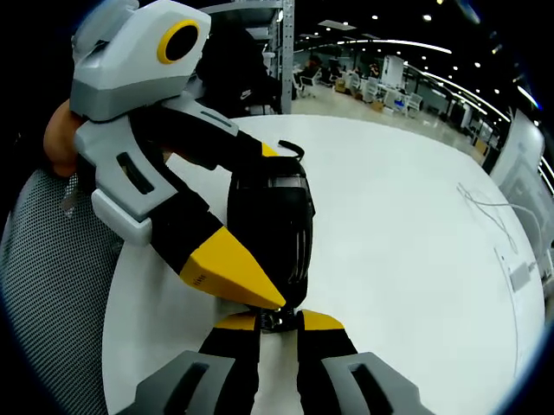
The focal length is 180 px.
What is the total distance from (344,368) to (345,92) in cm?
496.1

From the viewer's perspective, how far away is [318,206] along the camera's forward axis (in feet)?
0.626

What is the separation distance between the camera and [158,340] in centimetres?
10.2

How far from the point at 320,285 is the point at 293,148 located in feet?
0.742

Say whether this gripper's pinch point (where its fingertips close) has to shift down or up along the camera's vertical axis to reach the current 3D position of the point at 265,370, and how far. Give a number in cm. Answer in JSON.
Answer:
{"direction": "down", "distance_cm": 4.4}

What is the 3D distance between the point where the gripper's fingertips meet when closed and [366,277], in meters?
0.074

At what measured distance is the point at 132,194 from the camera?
0.055 metres

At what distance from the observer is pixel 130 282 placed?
0.131 m

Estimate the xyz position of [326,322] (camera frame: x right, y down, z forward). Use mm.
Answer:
(26, 55, 85)

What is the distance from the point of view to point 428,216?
0.182m

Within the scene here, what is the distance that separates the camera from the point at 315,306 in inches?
5.03

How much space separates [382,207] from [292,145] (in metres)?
0.176

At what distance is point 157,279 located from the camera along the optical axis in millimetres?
138

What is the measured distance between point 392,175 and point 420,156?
16.4 cm

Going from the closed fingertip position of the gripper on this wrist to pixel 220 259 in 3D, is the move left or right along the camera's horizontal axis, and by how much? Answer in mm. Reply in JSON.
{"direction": "left", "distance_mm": 27}

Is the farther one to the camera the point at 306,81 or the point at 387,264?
the point at 306,81

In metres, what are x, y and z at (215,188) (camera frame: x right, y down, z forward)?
(-0.083, -0.043, 0.231)

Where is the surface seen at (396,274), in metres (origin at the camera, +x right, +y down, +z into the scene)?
(0.108, 0.049, 0.139)

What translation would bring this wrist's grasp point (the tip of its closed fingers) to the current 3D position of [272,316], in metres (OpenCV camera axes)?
(-0.008, 0.002, -0.015)

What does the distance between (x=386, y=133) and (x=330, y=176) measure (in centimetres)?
28.3

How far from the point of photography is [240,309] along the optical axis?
0.421ft

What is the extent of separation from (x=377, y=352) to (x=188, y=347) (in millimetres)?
146

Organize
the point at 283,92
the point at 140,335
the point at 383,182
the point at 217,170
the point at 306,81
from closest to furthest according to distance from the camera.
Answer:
the point at 140,335 → the point at 383,182 → the point at 217,170 → the point at 283,92 → the point at 306,81

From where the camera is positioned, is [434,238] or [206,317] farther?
[434,238]

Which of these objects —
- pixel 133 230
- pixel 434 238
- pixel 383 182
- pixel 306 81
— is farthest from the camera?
pixel 306 81

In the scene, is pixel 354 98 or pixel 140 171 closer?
pixel 140 171

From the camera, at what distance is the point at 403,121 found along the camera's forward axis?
270.6 cm
